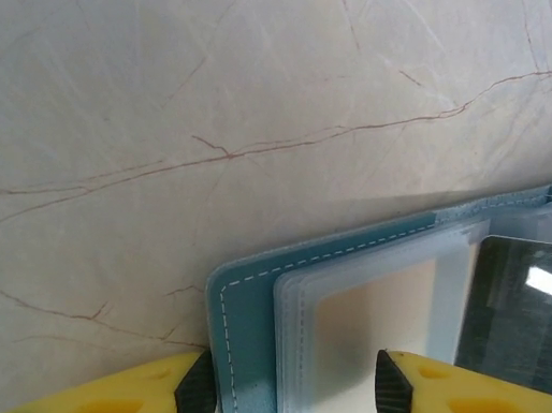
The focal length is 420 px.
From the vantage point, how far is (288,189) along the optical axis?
0.290 ft

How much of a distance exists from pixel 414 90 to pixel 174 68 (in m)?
0.05

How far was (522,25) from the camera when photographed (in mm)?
102

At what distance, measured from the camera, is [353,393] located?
0.10 meters

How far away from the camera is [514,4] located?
9.9 centimetres

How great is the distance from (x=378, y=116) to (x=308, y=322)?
4.7 cm

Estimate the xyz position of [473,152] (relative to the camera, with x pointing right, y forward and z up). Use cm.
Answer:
(5.1, 10.7, 1.4)

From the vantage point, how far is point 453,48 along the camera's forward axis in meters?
0.10

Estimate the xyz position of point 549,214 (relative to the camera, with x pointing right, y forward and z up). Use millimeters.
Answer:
(78, 116, -2)

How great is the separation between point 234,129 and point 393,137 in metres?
0.04

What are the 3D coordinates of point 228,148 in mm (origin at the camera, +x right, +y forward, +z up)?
(-9, 81, 11)

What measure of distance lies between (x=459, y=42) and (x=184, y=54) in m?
0.06

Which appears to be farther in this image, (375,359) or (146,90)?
(375,359)

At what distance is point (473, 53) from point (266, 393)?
9.1 cm

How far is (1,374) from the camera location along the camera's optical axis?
0.07m

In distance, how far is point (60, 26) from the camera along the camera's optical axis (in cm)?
6.5

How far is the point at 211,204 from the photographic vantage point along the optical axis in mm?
82

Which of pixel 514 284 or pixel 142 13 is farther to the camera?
pixel 514 284

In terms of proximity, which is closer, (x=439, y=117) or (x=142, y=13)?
(x=142, y=13)

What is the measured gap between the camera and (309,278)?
0.276ft
